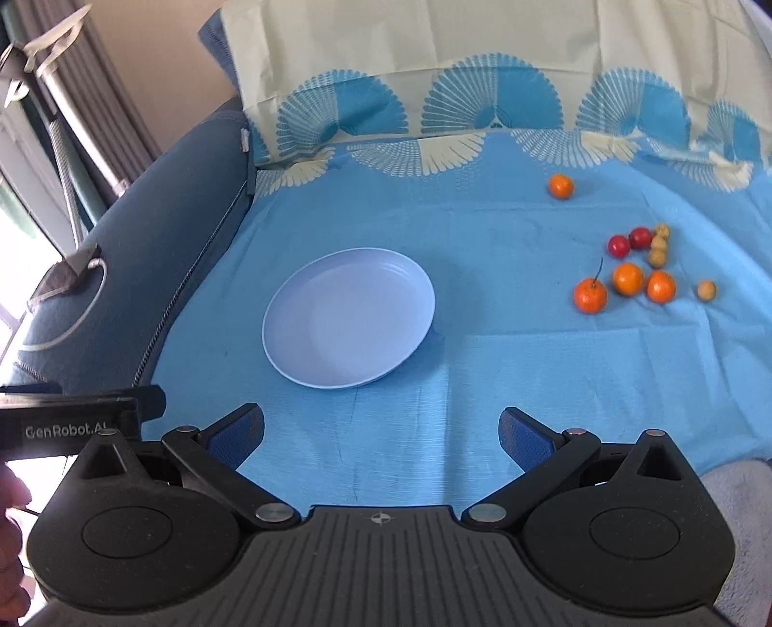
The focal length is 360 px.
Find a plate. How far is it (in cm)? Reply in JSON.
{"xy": [348, 318], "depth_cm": 41.4}
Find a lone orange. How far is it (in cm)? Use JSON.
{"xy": [560, 185], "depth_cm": 44.0}
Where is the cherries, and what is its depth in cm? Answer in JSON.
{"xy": [618, 246], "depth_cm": 36.1}
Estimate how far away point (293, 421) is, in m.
0.35
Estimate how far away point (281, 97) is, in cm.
57.9
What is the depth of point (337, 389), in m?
0.36
